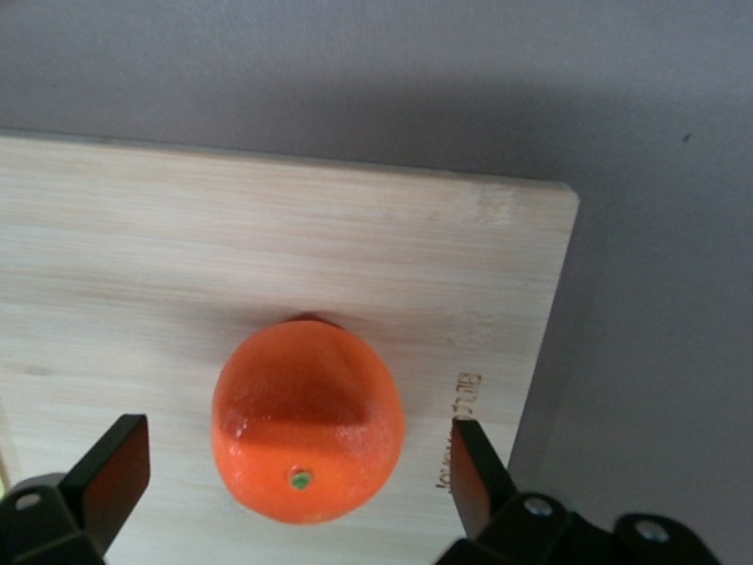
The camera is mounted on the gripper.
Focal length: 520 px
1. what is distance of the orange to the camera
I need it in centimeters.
17.4
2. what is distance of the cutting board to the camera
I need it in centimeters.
21.5
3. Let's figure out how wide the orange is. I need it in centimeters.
7.0
